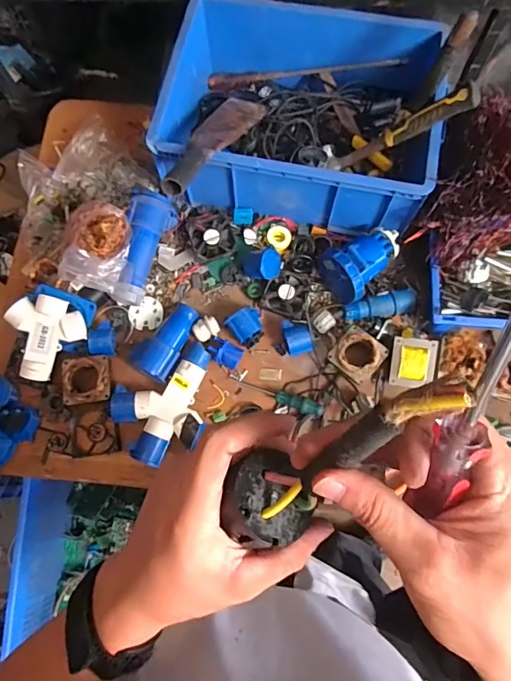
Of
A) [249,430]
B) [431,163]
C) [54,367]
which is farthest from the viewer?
[54,367]

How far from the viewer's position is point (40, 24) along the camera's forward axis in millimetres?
1536

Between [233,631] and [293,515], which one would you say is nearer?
[293,515]

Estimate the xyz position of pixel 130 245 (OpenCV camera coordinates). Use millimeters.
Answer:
(-223, -168, 803)

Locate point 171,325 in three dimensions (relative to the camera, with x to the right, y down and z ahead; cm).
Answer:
(-15.4, -2.8, 82.5)

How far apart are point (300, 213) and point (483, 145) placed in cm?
32.1

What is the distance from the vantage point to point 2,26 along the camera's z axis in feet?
4.88

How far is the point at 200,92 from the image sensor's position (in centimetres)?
96.8

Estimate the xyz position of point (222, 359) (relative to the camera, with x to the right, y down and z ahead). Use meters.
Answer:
(-0.060, 0.035, 0.817)

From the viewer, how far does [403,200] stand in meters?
0.77

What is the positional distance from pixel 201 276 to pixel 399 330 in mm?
391

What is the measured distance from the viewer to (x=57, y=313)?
78.1 cm

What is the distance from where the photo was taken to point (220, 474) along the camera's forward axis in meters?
0.22

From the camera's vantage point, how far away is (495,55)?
121.3 centimetres

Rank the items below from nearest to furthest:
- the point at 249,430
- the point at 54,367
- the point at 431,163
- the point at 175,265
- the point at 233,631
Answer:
1. the point at 249,430
2. the point at 233,631
3. the point at 431,163
4. the point at 54,367
5. the point at 175,265

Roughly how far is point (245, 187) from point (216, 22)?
0.36 metres

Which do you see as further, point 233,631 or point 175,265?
point 175,265

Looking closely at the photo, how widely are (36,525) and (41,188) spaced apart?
0.80 meters

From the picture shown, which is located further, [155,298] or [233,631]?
[155,298]

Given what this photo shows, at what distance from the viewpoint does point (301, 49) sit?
3.092 feet

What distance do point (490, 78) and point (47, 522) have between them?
5.425 feet

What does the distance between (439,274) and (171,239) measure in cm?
51.3

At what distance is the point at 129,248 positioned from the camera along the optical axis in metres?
0.80
